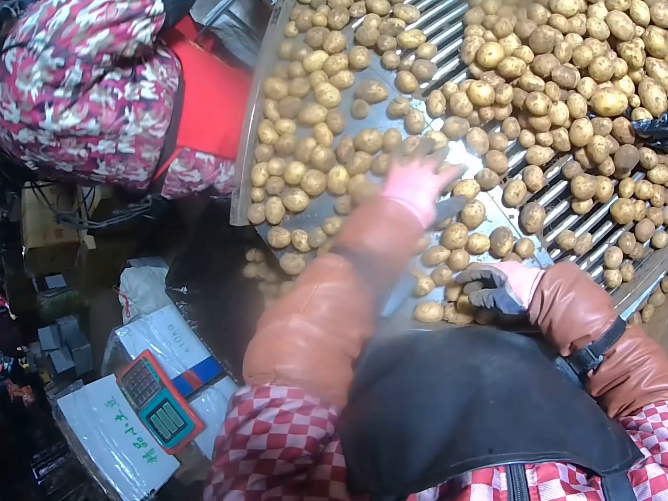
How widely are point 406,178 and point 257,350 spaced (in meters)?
0.332

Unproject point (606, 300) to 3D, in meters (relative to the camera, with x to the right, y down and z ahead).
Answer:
(0.338, 0.066, 0.263)

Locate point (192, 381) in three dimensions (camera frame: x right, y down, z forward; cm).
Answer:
(-43.9, 38.3, 77.5)

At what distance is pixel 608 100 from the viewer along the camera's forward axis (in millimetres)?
286

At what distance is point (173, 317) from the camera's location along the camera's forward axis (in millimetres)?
943

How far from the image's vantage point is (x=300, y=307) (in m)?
0.312

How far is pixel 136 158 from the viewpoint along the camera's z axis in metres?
0.420

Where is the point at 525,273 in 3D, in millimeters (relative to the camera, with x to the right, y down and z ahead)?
(254, 32, 345)

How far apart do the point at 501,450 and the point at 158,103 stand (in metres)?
0.598

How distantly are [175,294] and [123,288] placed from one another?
2.164 ft

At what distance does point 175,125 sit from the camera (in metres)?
0.470

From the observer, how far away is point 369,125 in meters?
0.536

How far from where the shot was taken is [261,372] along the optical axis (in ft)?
0.893

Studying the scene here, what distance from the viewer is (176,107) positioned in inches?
17.94

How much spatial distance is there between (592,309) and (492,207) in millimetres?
271

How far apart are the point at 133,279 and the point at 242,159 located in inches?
34.07

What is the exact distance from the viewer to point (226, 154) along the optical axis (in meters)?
0.593
